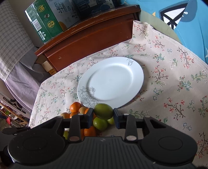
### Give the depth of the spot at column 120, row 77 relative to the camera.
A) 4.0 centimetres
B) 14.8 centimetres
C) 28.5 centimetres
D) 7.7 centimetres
C) 28.5 centimetres

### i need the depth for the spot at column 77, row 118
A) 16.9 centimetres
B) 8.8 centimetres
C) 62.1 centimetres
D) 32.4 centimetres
B) 8.8 centimetres

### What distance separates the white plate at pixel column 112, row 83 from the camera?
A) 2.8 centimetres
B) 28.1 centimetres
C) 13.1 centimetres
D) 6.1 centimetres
B) 28.1 centimetres

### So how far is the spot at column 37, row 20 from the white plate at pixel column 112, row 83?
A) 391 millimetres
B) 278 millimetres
A) 391 millimetres

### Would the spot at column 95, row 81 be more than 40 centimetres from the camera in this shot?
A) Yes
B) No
B) No

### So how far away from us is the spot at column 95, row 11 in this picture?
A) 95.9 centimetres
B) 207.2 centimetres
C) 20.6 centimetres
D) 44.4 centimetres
D) 44.4 centimetres

